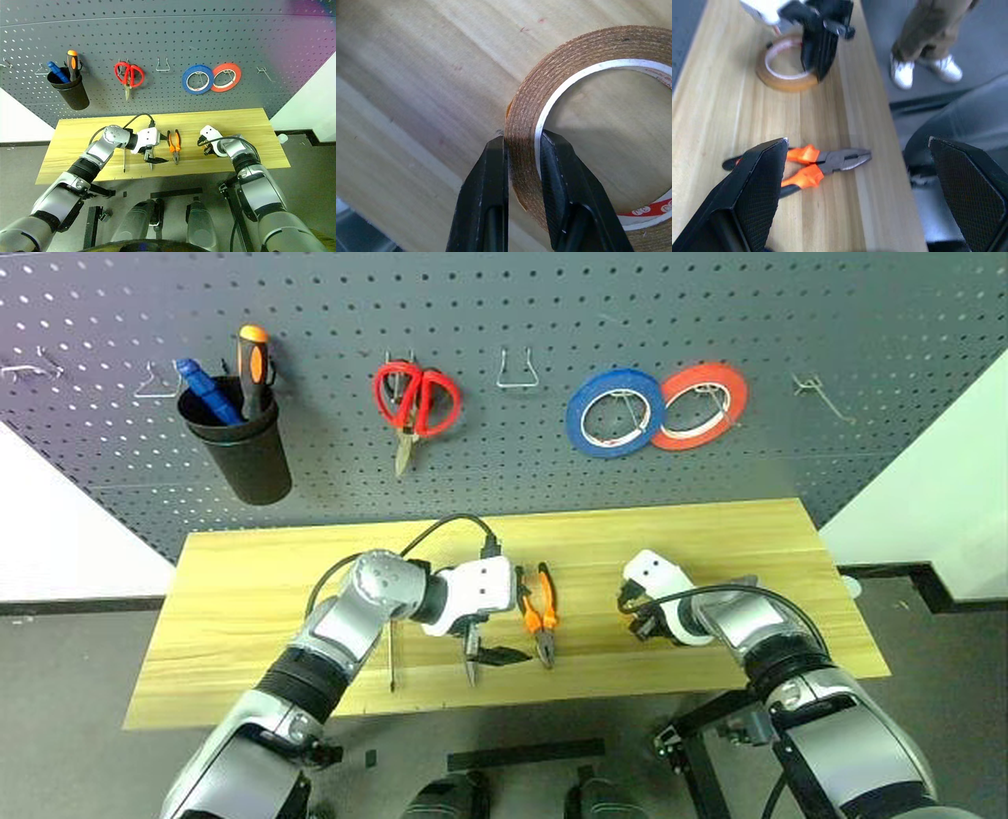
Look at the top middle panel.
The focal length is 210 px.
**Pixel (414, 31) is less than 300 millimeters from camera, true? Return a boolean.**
true

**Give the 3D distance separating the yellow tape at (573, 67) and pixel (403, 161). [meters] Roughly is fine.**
0.10 meters

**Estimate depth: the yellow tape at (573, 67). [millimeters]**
94 millimeters

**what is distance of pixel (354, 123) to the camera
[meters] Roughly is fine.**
0.11 meters

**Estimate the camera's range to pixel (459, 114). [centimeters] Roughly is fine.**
11 centimeters

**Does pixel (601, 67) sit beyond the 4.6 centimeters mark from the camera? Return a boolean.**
true

